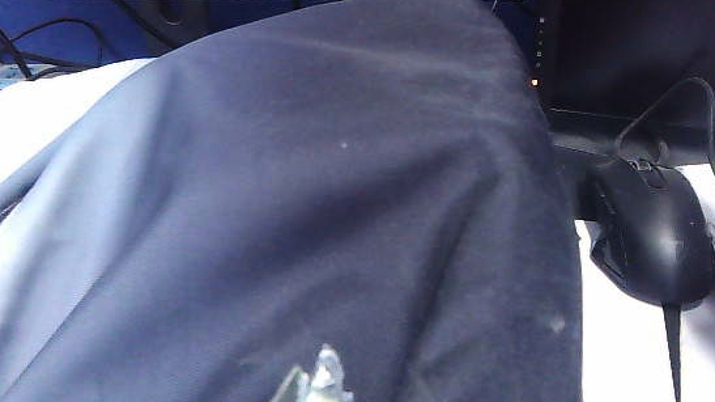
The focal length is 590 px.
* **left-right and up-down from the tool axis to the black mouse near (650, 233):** right: 19 cm and down: 17 cm
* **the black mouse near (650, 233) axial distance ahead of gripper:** 23 cm
